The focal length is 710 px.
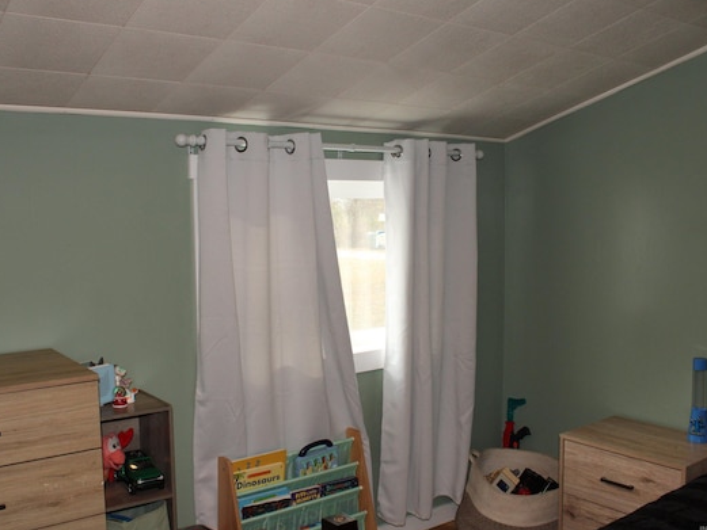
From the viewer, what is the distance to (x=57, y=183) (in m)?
2.44

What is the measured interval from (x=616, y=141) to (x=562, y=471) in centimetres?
149

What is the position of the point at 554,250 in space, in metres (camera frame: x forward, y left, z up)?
(3.59, -1.00, 0.07)

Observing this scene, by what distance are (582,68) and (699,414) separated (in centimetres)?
146

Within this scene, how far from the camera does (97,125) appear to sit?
2514 mm

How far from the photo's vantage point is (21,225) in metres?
2.37

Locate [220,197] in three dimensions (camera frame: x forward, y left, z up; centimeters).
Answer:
(269, 51, 26)

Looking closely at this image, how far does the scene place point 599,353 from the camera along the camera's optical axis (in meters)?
3.41

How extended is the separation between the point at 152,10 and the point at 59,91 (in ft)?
1.94

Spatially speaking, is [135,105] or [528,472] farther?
[528,472]

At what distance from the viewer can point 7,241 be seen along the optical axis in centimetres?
235

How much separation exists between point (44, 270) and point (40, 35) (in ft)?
2.81

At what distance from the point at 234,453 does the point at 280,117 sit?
1368 mm

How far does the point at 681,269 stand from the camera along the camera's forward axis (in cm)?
307

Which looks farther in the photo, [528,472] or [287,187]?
[528,472]

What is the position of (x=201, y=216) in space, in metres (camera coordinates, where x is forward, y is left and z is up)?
(2.69, 0.58, 0.19)

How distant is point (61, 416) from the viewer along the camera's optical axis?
1.94m

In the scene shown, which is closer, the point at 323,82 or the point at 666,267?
the point at 323,82

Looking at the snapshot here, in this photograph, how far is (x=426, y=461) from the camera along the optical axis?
3.36m

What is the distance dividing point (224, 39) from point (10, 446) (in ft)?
4.26

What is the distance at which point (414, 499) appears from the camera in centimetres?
342
